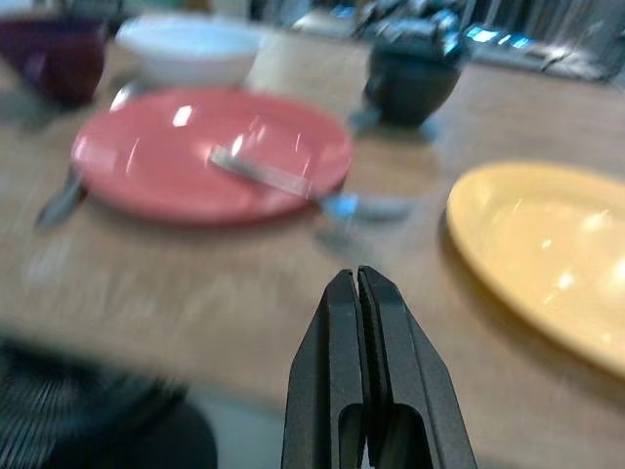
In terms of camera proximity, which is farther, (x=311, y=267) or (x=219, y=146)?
(x=219, y=146)

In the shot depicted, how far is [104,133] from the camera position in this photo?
29.0cm

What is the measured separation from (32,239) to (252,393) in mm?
156

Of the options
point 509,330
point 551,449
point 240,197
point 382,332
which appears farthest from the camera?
point 240,197

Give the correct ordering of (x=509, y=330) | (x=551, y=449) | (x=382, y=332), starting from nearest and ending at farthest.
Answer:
(x=382, y=332), (x=551, y=449), (x=509, y=330)

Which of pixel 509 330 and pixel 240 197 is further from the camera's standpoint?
pixel 240 197

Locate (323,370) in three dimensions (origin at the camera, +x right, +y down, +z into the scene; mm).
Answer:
(2, 26, 71)

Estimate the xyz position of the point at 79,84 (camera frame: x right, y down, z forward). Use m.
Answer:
(-0.200, -0.123, 0.338)

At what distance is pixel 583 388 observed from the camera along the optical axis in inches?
6.45

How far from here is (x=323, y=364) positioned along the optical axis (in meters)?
0.072

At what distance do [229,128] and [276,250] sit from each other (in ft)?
0.511

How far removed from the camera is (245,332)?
17.6 centimetres

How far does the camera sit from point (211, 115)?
346 mm

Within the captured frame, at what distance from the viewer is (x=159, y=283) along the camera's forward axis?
195 millimetres

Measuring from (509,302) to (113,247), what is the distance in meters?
0.208

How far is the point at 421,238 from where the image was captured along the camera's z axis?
0.238 m

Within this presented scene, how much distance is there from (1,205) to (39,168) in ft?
0.152

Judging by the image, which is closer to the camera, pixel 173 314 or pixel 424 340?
pixel 424 340

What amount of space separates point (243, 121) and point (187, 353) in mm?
230

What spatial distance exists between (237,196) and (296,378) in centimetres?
18.6

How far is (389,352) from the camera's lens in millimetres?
72

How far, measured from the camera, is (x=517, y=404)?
15.7 centimetres

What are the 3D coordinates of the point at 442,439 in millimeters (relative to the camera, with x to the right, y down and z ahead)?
(20, 33, 61)
